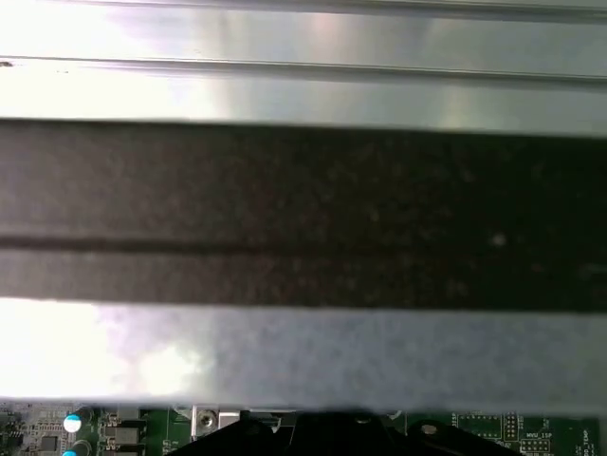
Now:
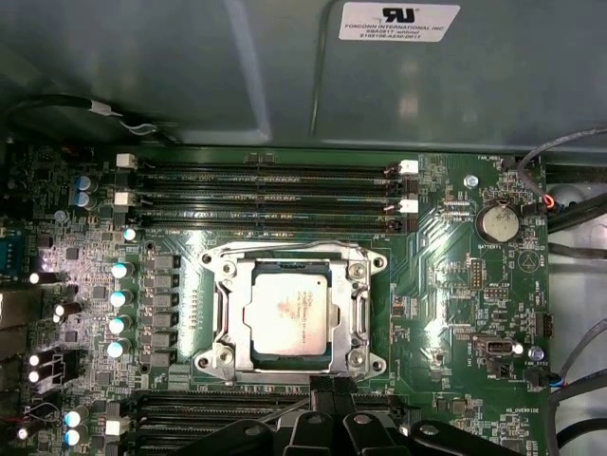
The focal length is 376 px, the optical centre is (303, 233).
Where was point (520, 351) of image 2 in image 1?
out of view
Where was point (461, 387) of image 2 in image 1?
out of view
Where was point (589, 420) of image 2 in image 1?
out of view
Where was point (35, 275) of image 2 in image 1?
out of view
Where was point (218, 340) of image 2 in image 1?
out of view
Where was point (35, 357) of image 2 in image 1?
out of view
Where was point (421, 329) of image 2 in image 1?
out of view
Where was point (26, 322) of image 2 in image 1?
out of view
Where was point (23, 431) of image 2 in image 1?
out of view
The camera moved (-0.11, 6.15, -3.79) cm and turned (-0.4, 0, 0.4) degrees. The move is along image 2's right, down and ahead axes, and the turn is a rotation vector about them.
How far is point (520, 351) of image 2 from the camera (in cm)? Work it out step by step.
Same point in image 1: out of view, so can't triangulate
Depth by eye: about 19.3 cm
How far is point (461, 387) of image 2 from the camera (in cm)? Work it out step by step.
Same point in image 1: out of view, so can't triangulate
Depth by eye: about 20.3 cm
